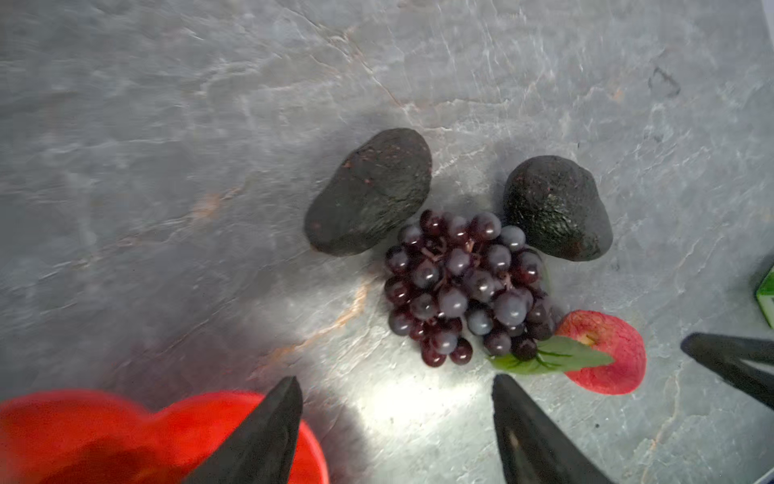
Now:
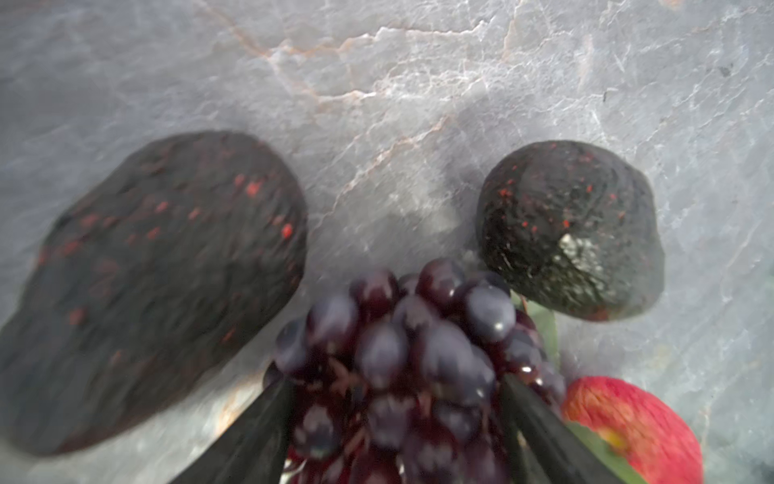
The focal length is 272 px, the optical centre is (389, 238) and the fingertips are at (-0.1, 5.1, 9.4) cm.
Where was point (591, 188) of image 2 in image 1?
[560, 173]
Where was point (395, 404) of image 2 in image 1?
[463, 252]
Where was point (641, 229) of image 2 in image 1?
[587, 194]
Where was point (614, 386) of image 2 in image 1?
[592, 312]
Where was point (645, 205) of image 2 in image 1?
[589, 184]
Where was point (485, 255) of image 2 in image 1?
[509, 216]
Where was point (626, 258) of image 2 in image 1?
[580, 208]
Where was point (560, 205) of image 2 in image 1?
[546, 181]
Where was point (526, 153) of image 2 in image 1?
[529, 160]
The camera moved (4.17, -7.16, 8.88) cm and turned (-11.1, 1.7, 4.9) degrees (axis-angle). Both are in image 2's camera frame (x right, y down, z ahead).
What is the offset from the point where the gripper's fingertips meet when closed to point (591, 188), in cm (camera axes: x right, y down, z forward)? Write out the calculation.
Same point in image 1: (560, 173)
Lens distortion: small
Without the rotation = (560, 173) rotated by (11.1, -1.7, -4.9) degrees = (552, 100)
Shift in y = 100 - 188 = -88 px
Pixels from centre = 100 - 238 = -138 px
Depth = (focal length × move down - pixels from centre × move ahead) / shift = (272 × (-7.16) - (-138) × 8.88) / (-88) = (-1947.52 - (-1225.44)) / (-88) = -722.08 / (-88) = 8.2 cm
Right of the camera = (x - centre x) × depth / focal length = (591 - 389) × 8.2 / 272 = 6.1 cm
Down from the camera = (y - centre y) × depth / focal length = (188 - 238) × 8.2 / 272 = -1.5 cm
Offset = (right, down, depth) - fingertips = (6.1, -1.5, 8.2) - (-0.1, 5.1, 9.4) = (6.2, -6.6, -1.2) cm
Between the fingers? no
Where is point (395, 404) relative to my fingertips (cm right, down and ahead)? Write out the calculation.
Same point in image 1: (463, 252)
Lens distortion: small
Without the rotation = (463, 252) rotated by (11.1, -1.7, -4.9) degrees = (454, 193)
Shift in y = 193 - 404 = -211 px
Pixels from centre = 193 - 238 = -45 px
Depth = (focal length × move down - pixels from centre × move ahead) / shift = (272 × (-7.16) - (-45) × 8.88) / (-211) = (-1947.52 - (-399.6)) / (-211) = -1547.92 / (-211) = 7.3 cm
Right of the camera ≈ 0.2 cm
Down from the camera ≈ 4.2 cm
Offset = (right, down, depth) - fingertips = (0.2, 4.2, 7.3) - (-0.1, 5.1, 9.4) = (0.3, -0.9, -2.1) cm
Between the fingers? maybe
